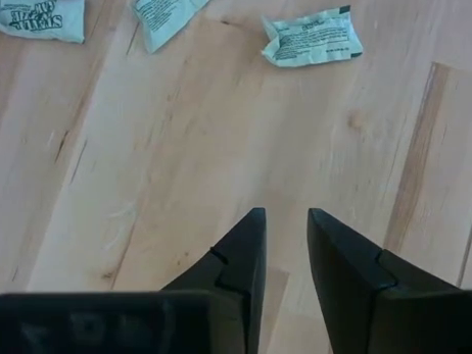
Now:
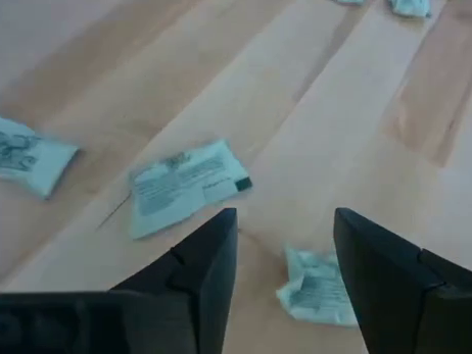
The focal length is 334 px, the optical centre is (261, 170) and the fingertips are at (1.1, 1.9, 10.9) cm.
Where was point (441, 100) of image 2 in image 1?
out of view
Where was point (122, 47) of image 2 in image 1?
out of view
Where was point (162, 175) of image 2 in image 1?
out of view
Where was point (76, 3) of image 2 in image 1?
out of view
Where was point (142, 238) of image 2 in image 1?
[156, 51]
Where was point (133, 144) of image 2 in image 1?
out of view
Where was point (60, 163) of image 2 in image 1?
[79, 13]
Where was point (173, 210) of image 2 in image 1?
[172, 23]
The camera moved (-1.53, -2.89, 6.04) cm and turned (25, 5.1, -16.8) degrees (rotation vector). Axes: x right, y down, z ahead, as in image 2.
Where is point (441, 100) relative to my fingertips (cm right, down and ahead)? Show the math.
In image 1: out of view, so can't triangulate
Estimated depth ~ 20.6 cm
Right of the camera ~ 11.3 cm
Down from the camera ~ -4.4 cm
Offset = (right, down, depth) - fingertips = (11.3, -4.4, 20.6) - (1.1, 1.9, 10.9) = (10.2, -6.3, 9.7) cm
Would closing now pinch that exact spot? no
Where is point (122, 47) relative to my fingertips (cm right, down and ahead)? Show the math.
In image 1: out of view, so can't triangulate
Estimated depth ~ 18.3 cm
Right of the camera = (x - centre x) * depth / focal length = (122 - 261) * 18.3 / 334 = -7.6 cm
Down from the camera = (y - centre y) * depth / focal length = (47 - 170) * 18.3 / 334 = -6.7 cm
Offset = (right, down, depth) - fingertips = (-7.6, -6.7, 18.3) - (1.1, 1.9, 10.9) = (-8.7, -8.6, 7.4) cm
Would closing now pinch that exact spot? no
